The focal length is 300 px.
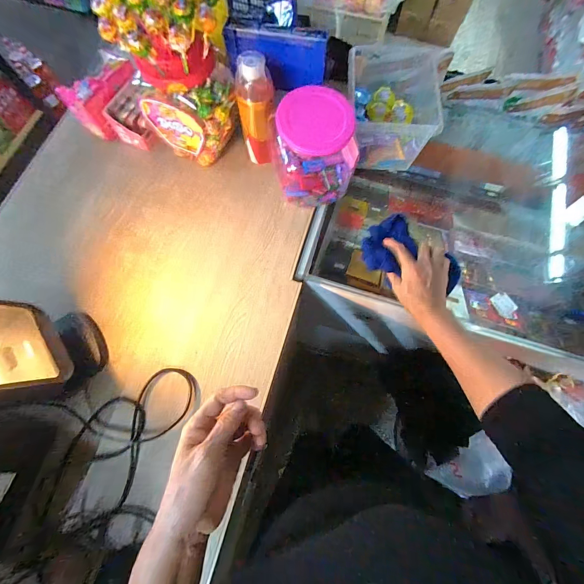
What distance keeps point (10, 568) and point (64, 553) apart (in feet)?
0.189

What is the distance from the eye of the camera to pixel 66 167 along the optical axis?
64.3 centimetres

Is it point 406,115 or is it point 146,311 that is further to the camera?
point 406,115

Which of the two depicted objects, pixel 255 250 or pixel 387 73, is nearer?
pixel 255 250

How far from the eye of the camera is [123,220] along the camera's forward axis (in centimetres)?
59.7

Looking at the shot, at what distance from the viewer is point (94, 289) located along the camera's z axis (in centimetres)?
54.1

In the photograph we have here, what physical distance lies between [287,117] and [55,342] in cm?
49.0

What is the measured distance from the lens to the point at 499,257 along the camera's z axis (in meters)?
0.690

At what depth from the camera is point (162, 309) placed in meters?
0.534

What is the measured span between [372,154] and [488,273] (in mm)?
361

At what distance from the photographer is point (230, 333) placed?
519mm

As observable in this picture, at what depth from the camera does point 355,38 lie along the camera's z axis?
1719 mm

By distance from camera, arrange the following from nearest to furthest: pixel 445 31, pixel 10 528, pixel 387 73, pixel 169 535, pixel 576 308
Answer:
pixel 169 535
pixel 10 528
pixel 576 308
pixel 387 73
pixel 445 31

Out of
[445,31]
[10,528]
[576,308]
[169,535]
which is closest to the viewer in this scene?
[169,535]

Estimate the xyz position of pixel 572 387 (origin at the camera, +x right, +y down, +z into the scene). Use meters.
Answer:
(0.542, 0.185, 0.581)

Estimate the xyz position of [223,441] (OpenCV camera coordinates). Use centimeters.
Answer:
(-6.6, 14.3, 28.7)

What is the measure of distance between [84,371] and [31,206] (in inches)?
15.50

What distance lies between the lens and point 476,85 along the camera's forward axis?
663 millimetres

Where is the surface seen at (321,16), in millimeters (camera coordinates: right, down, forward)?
(164, -1510, 1645)

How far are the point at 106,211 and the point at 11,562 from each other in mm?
561

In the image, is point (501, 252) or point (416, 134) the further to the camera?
point (501, 252)

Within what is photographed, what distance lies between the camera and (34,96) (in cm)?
164.4

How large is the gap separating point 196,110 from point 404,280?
44.8cm
